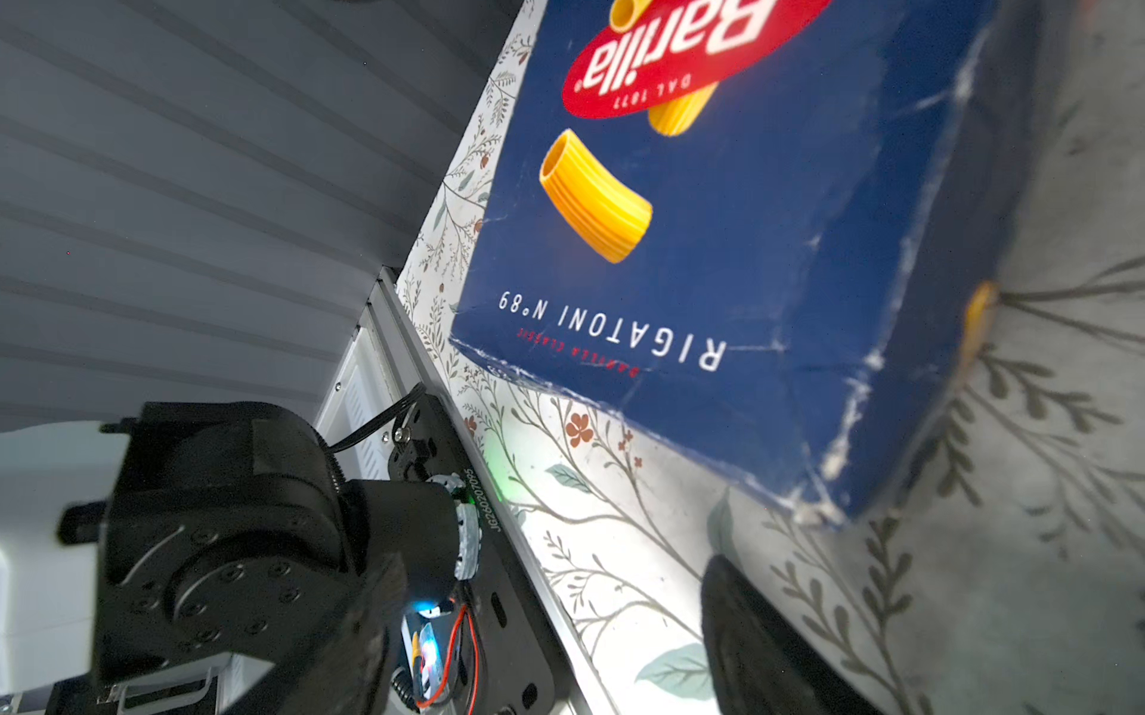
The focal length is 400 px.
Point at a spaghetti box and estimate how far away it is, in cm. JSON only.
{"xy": [765, 165], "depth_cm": 8.3}
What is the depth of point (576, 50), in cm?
14.3
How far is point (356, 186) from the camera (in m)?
0.40
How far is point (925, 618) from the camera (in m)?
0.10
